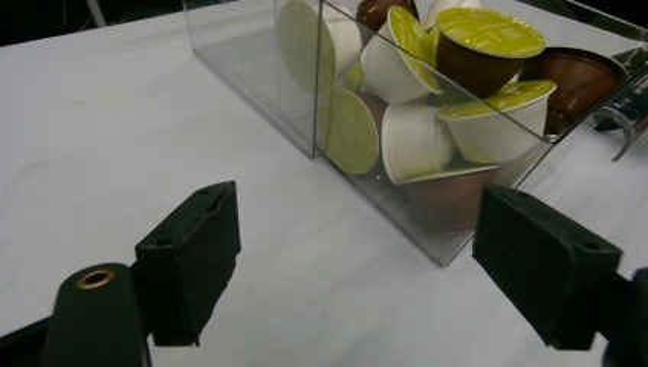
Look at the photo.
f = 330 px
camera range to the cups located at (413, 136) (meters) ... 0.23
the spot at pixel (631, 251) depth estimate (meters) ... 0.29
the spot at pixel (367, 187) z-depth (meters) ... 0.29
